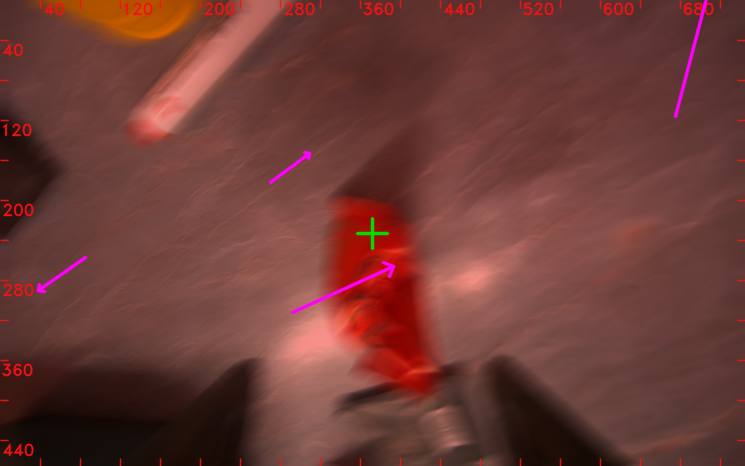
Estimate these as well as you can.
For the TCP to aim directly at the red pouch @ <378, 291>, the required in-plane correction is 0.2 inches right and 0.4 inches up.
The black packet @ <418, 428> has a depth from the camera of 7.3 inches.
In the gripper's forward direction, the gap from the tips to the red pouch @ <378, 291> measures 1.4 inches.
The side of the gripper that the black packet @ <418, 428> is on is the right.
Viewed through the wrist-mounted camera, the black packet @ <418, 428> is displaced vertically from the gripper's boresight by 4.4 inches down.
